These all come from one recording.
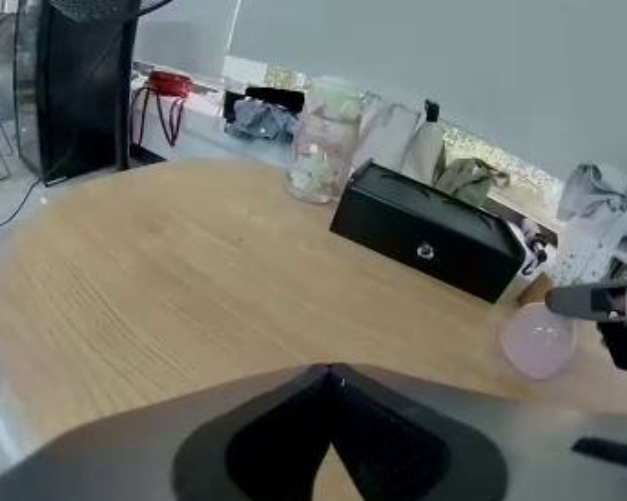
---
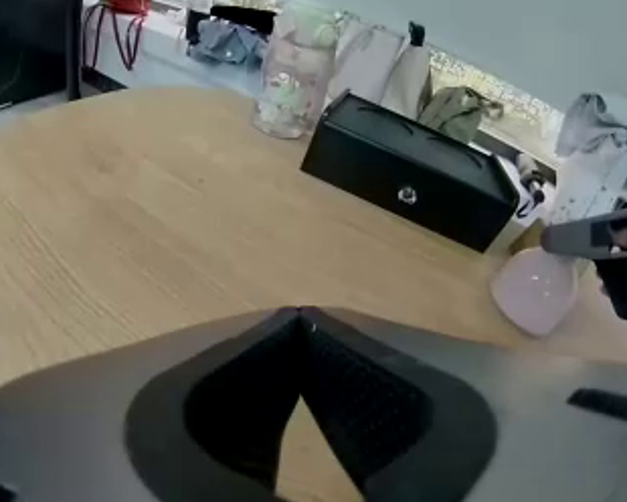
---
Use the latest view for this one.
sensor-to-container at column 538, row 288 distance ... 0.26 metres
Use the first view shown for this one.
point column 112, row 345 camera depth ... 0.16 metres
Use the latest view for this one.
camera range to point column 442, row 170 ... 0.30 metres
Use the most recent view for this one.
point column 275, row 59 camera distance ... 0.32 metres
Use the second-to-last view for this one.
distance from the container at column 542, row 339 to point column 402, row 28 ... 1.01 metres
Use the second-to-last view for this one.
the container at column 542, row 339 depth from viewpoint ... 0.22 metres
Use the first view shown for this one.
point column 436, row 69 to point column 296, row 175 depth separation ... 0.38 metres
